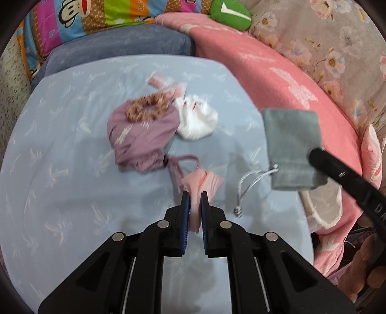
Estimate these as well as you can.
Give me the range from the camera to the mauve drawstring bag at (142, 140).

about 17.1 centimetres

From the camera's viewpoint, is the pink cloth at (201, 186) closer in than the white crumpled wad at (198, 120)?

yep

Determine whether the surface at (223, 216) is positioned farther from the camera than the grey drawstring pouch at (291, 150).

nope

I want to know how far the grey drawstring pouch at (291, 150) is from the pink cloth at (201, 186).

about 9.0 centimetres

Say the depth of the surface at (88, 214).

about 14.9 centimetres

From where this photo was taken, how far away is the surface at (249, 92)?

about 48.0 centimetres

